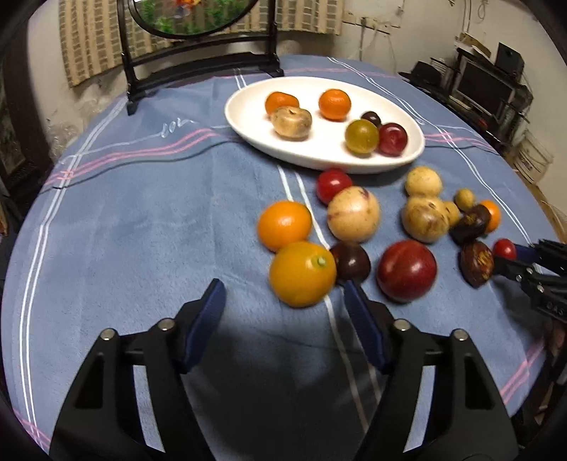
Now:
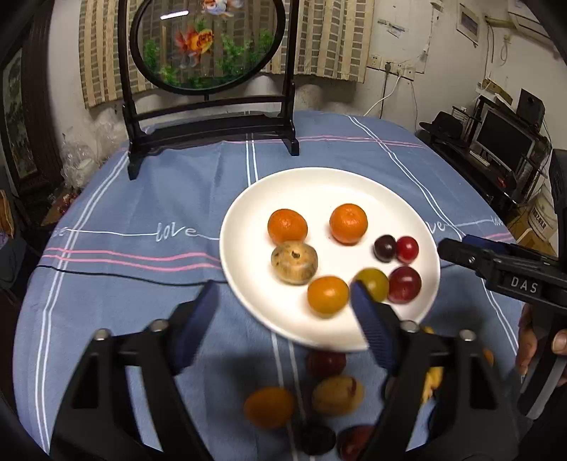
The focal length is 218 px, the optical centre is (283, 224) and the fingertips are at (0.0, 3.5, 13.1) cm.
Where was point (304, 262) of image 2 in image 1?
[300, 116]
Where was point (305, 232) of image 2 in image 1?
[297, 105]
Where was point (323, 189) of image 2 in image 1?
[308, 88]
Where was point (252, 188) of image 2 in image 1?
[248, 88]
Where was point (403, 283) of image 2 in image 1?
[390, 132]
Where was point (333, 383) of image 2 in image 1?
[345, 192]
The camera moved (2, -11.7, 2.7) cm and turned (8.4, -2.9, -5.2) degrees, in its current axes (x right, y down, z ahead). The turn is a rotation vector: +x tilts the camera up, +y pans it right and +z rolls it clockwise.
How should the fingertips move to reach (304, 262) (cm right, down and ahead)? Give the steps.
Match in image 1: (300, 116)
Lens distortion: too large to triangulate
Estimated depth: about 20.3 cm
Right of the camera = (x - centre x) * depth / focal length = (304 - 283) * 20.3 / 218 = 2.0 cm
Down from the camera = (y - centre y) * depth / focal length = (262 - 224) * 20.3 / 218 = 3.5 cm
Offset = (right, down, depth) - fingertips = (2.0, 3.5, 20.3) - (0.0, 3.5, 13.1) = (2.0, 0.0, 7.2) cm
Between the fingers? no
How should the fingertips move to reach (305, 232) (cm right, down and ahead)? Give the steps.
Match in image 1: (297, 105)
Lens distortion: too large to triangulate
Estimated depth: about 23.6 cm
Right of the camera = (x - centre x) * depth / focal length = (305 - 283) * 23.6 / 218 = 2.4 cm
Down from the camera = (y - centre y) * depth / focal length = (232 - 224) * 23.6 / 218 = 0.9 cm
Offset = (right, down, depth) - fingertips = (2.4, 0.9, 23.6) - (0.0, 3.5, 13.1) = (2.4, -2.6, 10.5) cm
Between the fingers? no
